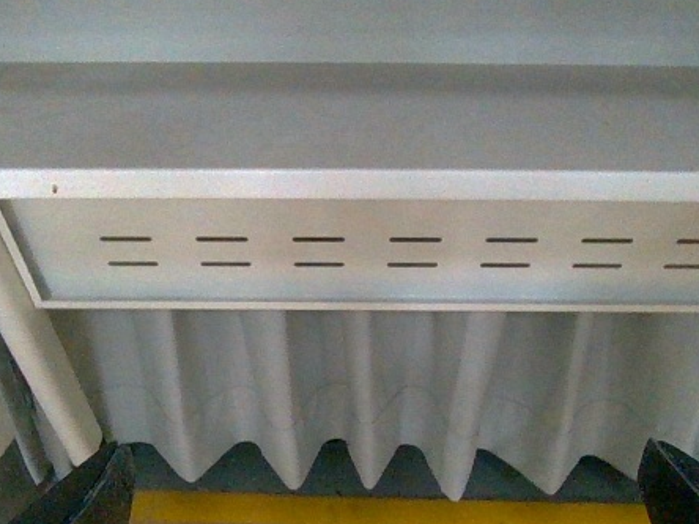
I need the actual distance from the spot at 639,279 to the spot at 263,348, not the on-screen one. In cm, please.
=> approx. 38.6 cm
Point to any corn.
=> not in this picture
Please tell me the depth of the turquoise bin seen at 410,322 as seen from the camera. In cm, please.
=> not in frame
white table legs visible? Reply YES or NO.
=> YES
